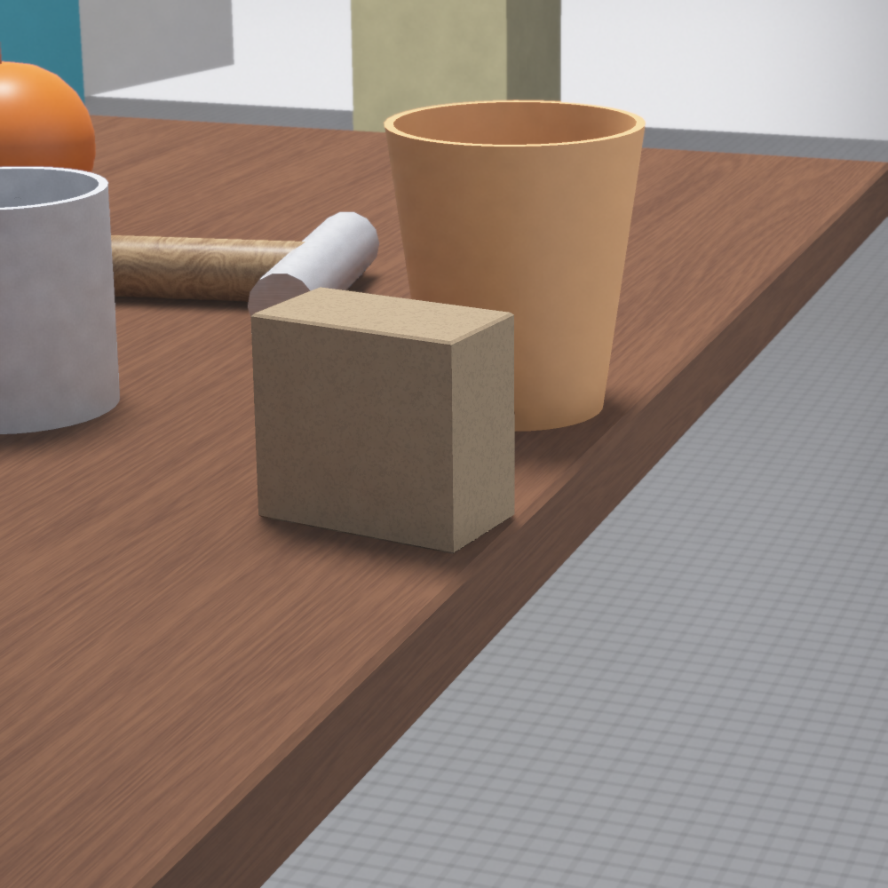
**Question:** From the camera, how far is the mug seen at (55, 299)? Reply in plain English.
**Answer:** About 29.9 in from the camera.

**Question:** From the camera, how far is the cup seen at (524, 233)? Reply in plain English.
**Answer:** About 28.9 in from the camera.

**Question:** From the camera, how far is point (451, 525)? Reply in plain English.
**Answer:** About 25.6 in from the camera.

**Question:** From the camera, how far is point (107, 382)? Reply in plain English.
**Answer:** About 31.0 in from the camera.

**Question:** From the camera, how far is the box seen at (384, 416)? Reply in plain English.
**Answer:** About 25.7 in from the camera.

